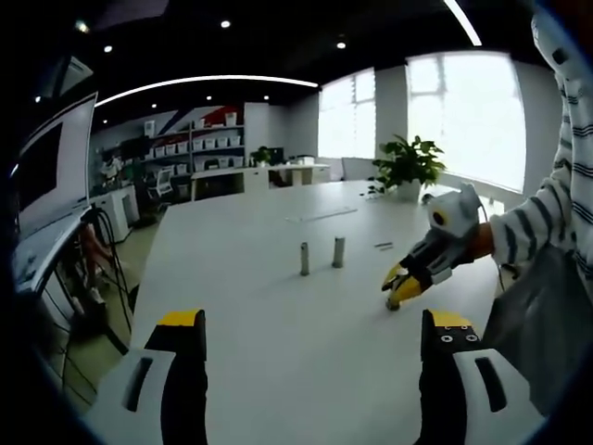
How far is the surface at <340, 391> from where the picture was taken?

15.3 centimetres

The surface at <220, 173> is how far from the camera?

274.8 centimetres

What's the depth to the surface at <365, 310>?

27.3 centimetres

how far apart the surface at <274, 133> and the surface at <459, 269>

565.0 centimetres

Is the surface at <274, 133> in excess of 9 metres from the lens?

no

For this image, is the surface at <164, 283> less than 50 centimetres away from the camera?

yes

